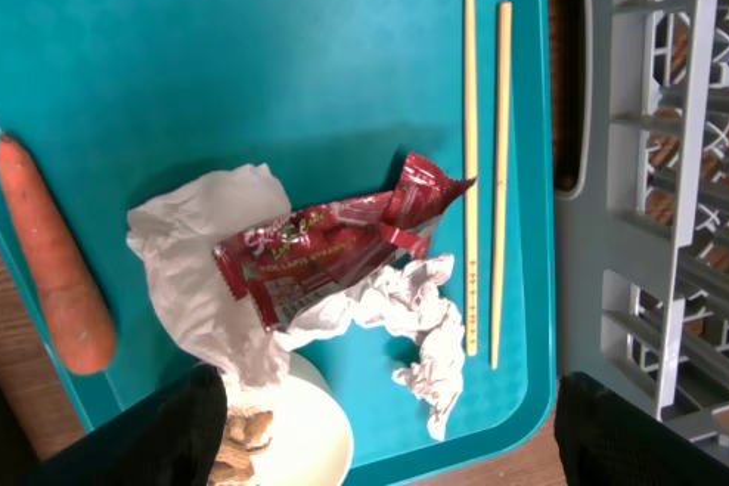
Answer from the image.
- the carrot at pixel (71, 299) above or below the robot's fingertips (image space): Above.
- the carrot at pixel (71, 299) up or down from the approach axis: Down.
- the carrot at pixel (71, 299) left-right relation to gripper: Left.
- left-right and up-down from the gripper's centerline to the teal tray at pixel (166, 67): Left 11.4 centimetres; up 3.6 centimetres.
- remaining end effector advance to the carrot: 13.1 centimetres.
